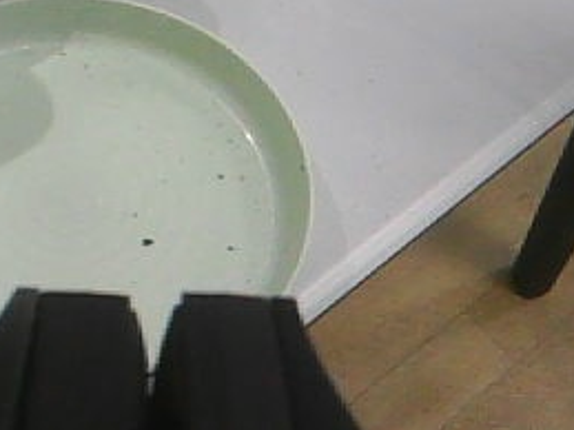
Pixel <572, 156> lies at roughly 44 inches from the camera.
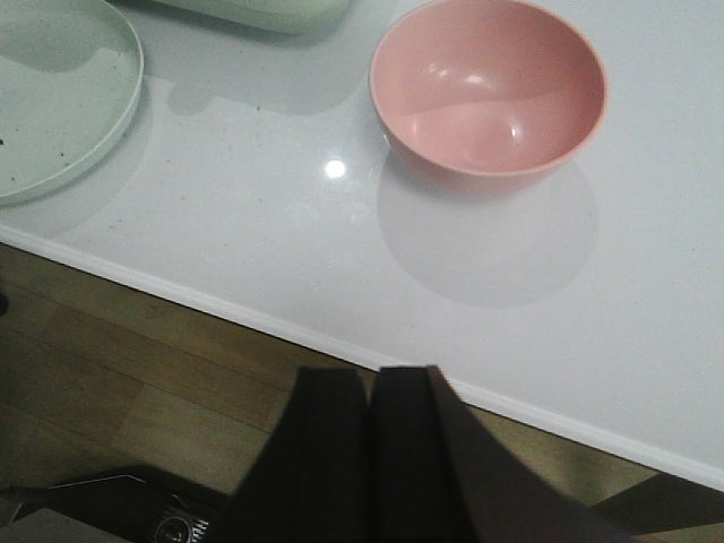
Pixel <608, 276> lies at roughly 13 inches from the camera.
